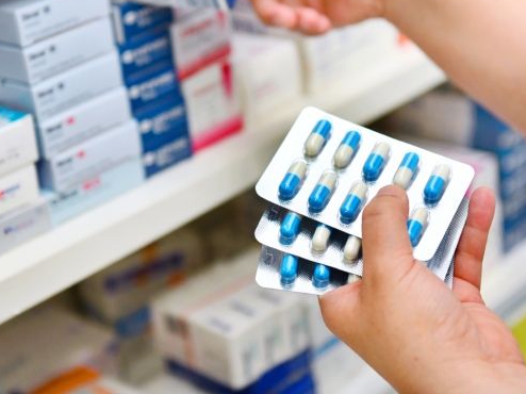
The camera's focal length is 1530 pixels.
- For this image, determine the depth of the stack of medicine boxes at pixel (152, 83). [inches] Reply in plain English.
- The estimated depth of the stack of medicine boxes at pixel (152, 83) from the camera is 43.6 in.
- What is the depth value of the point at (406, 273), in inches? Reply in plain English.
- From the viewpoint of this photo, the point at (406, 273) is 32.9 in away.
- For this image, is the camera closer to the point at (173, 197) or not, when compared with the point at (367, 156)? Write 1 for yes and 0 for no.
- 0
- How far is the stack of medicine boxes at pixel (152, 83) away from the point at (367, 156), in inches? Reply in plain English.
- Measured point to point, the stack of medicine boxes at pixel (152, 83) and the point at (367, 156) are 9.5 in apart.
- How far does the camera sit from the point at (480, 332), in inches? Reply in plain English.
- Seen from the camera, the point at (480, 332) lies at a depth of 33.5 in.
